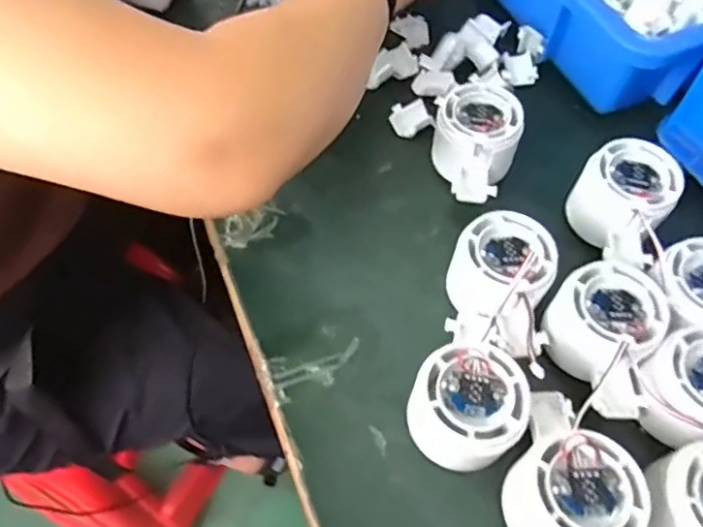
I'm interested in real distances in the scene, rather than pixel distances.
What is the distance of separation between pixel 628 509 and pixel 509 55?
364mm

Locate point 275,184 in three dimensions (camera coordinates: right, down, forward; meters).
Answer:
(-0.038, -0.040, 0.292)

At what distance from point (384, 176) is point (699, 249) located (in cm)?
21.0

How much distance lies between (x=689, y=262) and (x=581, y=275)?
68mm

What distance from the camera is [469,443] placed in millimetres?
287

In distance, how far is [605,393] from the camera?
12.81 inches

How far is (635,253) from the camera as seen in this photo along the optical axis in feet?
1.230

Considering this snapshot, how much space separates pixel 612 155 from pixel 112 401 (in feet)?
1.477

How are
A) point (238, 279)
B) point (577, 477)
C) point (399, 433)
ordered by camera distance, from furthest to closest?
1. point (238, 279)
2. point (399, 433)
3. point (577, 477)

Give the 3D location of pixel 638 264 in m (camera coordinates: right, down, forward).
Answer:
(0.184, 0.001, 0.374)

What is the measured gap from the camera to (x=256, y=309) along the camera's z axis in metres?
0.372

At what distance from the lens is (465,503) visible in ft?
1.037

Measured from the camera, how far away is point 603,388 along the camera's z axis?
0.326 metres

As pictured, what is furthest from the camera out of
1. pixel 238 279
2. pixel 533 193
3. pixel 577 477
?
pixel 533 193

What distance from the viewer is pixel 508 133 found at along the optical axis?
0.394 metres

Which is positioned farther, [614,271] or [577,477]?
[614,271]

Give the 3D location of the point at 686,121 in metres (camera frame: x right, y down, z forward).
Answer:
(0.244, -0.104, 0.426)

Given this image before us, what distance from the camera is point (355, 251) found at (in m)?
0.402

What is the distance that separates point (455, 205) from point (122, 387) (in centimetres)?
33.3

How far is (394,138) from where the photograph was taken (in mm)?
449

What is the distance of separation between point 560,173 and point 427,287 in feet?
0.485

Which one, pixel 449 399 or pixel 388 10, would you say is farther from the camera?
pixel 388 10
